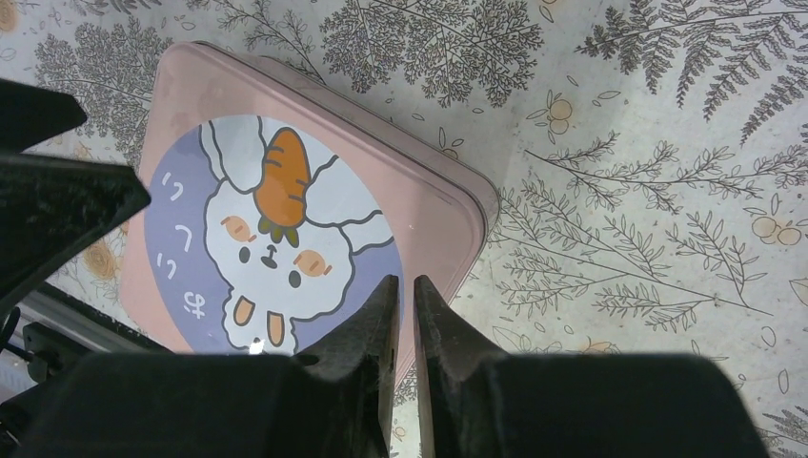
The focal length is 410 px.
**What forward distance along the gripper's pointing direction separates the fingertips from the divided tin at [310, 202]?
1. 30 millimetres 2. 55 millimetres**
2

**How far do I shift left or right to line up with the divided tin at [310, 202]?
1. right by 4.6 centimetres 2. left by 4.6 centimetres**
2

